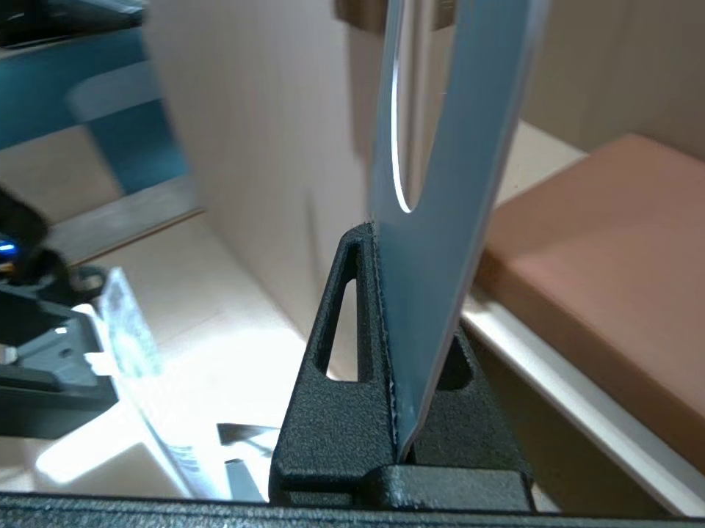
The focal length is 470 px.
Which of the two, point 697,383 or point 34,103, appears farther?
point 34,103

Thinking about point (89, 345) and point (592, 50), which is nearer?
point (89, 345)

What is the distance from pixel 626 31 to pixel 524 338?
0.554 metres

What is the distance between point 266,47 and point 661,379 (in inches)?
24.82

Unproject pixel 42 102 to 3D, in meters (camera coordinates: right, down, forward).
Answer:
(-1.436, -0.750, 2.113)

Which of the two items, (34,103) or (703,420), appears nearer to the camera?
(703,420)

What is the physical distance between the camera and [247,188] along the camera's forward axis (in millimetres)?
988

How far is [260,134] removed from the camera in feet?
2.591

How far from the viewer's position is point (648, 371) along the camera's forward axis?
0.554 m

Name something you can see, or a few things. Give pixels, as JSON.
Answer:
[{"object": "sign", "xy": [440, 221]}]

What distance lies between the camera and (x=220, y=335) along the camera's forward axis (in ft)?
4.022

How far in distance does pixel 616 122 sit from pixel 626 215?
28.8cm

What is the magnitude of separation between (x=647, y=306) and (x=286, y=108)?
538 mm

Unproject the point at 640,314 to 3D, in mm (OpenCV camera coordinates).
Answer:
(353, 62, 597)

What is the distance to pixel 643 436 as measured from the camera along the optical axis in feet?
1.920

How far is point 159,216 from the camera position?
1.525 metres

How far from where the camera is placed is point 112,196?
1.604 metres

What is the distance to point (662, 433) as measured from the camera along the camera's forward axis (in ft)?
1.880
